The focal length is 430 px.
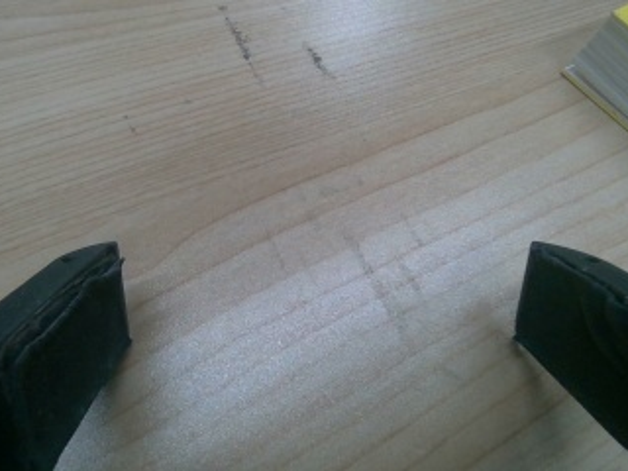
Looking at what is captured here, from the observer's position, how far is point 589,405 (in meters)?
0.08

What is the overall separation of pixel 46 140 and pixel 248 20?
7.9cm

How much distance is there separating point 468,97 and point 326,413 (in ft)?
0.35

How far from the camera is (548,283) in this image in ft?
0.27

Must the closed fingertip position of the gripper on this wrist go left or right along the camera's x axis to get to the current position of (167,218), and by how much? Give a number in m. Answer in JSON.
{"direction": "left", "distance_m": 0.039}

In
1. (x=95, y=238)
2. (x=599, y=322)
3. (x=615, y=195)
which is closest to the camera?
(x=599, y=322)

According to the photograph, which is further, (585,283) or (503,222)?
(503,222)

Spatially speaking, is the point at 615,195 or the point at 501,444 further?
the point at 615,195

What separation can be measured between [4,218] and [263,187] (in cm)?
6.9

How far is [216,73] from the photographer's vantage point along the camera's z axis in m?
0.13

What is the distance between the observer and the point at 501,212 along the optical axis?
0.12 metres

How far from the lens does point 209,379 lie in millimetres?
93

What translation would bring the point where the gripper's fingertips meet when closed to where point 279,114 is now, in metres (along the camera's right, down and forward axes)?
(-0.011, -0.043, 0.016)

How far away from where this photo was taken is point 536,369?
10.2 cm

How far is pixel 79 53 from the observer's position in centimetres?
13.3

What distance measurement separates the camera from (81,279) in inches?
2.69

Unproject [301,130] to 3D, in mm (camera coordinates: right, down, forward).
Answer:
(-4, -31, 127)

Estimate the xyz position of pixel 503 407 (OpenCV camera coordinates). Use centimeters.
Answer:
(4.1, 3.8, 9.7)

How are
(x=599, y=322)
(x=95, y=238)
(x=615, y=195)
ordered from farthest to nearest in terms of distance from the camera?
(x=615, y=195) > (x=95, y=238) > (x=599, y=322)

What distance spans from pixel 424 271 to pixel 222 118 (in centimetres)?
7.3

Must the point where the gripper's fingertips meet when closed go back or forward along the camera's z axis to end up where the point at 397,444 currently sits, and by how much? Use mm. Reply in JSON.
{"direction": "back", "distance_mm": 22}

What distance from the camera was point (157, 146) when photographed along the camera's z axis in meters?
0.12

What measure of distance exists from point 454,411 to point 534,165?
0.07 meters

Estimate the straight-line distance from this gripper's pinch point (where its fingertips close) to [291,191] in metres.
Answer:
0.02

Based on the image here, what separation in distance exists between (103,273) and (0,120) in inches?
3.26

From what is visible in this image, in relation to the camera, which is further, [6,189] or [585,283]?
[6,189]

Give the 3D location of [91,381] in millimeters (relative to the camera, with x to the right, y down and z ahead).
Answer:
(-39, 25, 70)
